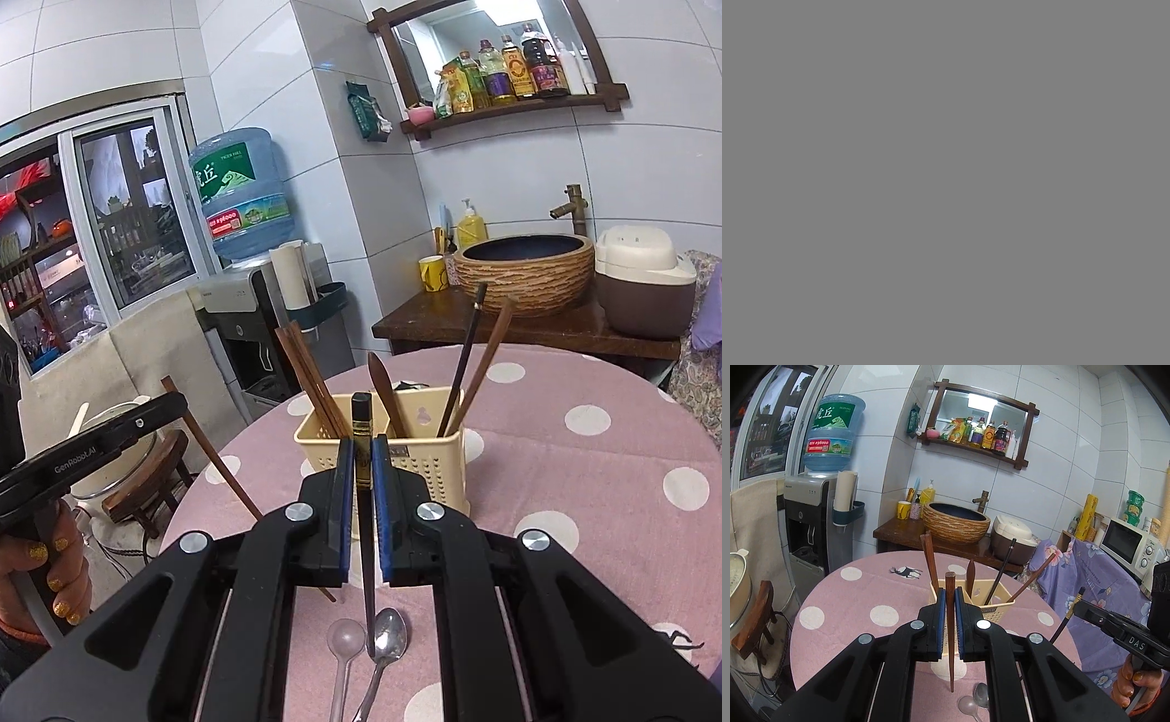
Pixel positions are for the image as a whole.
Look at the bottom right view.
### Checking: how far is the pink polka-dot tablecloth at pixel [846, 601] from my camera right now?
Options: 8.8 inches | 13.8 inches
13.8 inches

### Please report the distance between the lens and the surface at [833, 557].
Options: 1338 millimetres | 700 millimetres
700 millimetres

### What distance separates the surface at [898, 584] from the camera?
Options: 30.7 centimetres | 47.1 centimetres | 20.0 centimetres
47.1 centimetres

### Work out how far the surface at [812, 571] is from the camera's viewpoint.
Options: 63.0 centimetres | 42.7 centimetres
63.0 centimetres

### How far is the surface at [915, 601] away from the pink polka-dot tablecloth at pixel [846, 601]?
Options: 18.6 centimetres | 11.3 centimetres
18.6 centimetres

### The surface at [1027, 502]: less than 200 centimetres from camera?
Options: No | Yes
Yes

